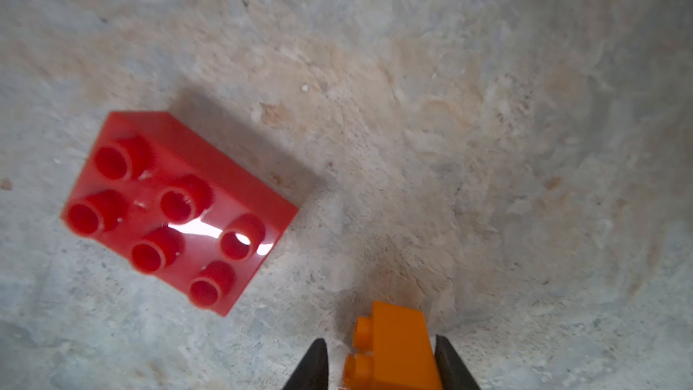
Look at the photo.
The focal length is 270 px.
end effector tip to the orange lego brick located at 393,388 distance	2 cm.
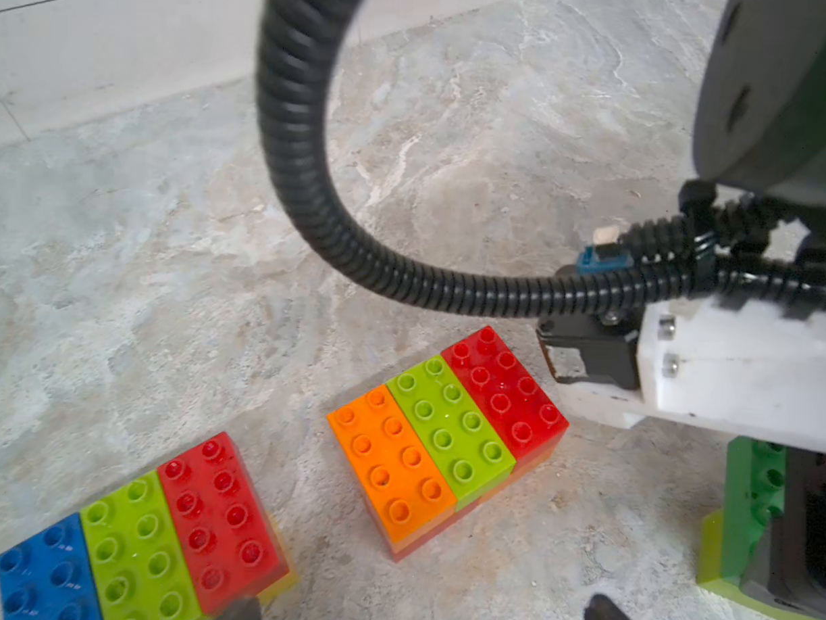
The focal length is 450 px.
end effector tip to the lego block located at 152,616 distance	13 cm.
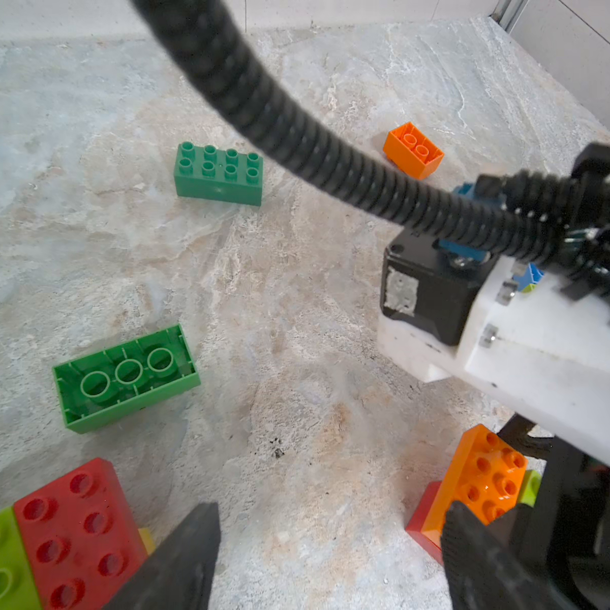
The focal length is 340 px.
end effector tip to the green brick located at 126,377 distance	14 cm.
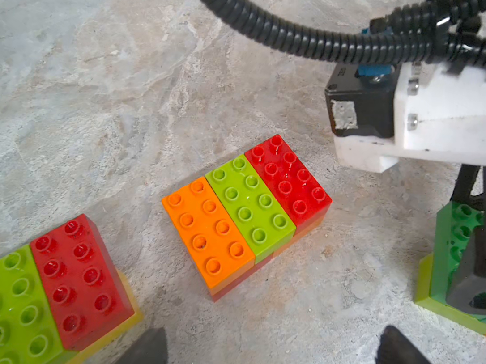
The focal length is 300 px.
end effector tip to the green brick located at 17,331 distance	14 cm.
